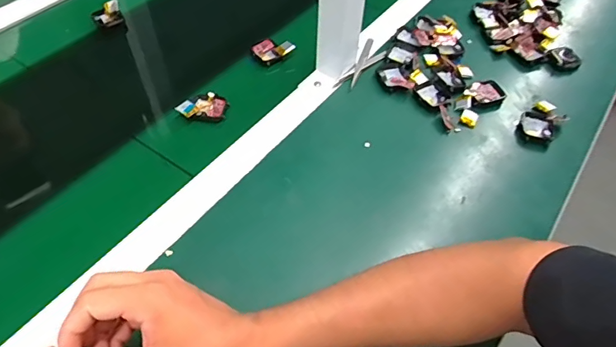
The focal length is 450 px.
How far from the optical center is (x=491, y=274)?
33.4cm

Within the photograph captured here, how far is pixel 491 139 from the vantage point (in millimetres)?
524

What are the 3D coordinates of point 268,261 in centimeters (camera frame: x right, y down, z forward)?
(-3.9, 8.6, 43.6)

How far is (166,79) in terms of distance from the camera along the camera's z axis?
93.4 cm

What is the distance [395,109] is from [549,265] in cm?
27.3

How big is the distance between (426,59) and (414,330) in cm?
39.3

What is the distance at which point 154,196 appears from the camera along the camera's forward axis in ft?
1.570

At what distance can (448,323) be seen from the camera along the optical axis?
0.337 meters

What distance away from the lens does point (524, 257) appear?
1.125ft

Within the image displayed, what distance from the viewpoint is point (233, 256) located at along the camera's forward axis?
0.434m

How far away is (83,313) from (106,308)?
0.015m

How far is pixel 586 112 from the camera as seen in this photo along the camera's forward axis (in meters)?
0.588

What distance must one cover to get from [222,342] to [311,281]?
0.453ft

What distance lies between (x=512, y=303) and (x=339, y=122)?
27.8 centimetres

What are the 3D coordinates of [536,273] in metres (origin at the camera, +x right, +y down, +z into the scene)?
(0.171, 0.075, 0.327)

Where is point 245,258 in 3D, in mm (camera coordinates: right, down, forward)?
(-61, 83, 434)

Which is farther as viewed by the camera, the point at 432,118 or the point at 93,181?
the point at 432,118

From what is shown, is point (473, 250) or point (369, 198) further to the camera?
point (369, 198)

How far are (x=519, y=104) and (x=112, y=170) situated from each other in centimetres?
48.5

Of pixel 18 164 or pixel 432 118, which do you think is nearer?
pixel 432 118

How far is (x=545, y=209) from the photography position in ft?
1.545

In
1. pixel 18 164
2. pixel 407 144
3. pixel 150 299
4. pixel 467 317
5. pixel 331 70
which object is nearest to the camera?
pixel 150 299

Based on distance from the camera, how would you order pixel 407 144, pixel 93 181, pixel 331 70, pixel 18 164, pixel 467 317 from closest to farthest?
pixel 467 317 < pixel 93 181 < pixel 407 144 < pixel 331 70 < pixel 18 164
